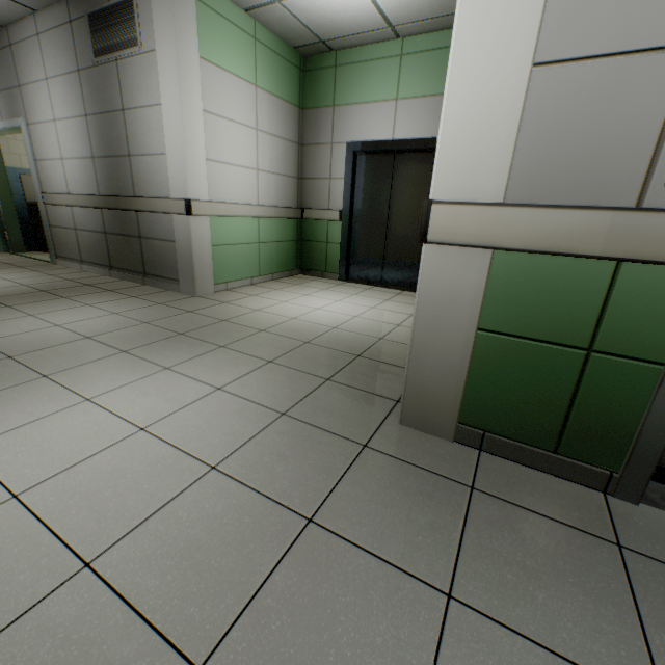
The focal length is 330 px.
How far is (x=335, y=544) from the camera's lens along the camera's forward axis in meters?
1.14

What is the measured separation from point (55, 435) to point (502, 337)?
214 centimetres

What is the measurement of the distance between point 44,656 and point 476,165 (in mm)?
2023

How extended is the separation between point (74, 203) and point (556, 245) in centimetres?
615

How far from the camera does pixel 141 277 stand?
4.64 m

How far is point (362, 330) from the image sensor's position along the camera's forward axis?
3293mm

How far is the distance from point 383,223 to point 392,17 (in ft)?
7.87

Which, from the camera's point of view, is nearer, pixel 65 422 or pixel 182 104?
pixel 65 422

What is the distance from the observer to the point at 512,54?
1.19m

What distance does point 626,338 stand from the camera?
1.27 meters

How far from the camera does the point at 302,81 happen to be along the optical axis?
513 centimetres

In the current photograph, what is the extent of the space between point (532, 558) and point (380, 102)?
17.6 ft

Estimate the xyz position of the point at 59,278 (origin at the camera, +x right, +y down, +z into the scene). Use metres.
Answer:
(-3.87, -0.76, 4.71)

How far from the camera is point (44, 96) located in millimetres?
4660

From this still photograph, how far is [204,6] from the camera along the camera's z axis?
3.54 meters

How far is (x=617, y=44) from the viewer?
1.08m

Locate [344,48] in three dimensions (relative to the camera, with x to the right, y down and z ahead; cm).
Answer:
(17, -402, 470)

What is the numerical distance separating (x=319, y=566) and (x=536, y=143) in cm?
168

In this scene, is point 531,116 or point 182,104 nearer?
point 531,116

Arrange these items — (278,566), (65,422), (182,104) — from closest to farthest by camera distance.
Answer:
1. (278,566)
2. (65,422)
3. (182,104)

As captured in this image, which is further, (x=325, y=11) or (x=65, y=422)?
(x=325, y=11)

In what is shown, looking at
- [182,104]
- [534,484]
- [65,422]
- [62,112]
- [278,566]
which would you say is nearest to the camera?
[278,566]

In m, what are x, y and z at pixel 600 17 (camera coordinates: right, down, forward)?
(0.87, -1.03, 1.08)
